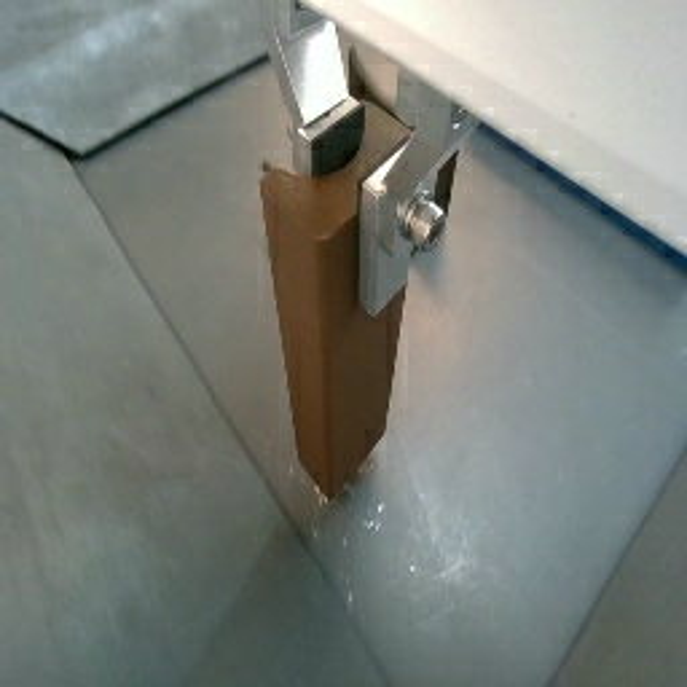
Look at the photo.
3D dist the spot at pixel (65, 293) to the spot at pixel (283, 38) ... 22.0 centimetres.
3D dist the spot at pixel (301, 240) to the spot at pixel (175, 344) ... 19.9 centimetres.
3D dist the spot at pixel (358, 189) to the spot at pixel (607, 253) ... 30.5 centimetres.
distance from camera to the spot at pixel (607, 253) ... 34.3 centimetres.
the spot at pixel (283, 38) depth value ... 12.1 centimetres.
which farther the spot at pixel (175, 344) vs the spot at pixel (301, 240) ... The spot at pixel (175, 344).
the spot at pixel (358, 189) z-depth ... 13.0 centimetres.
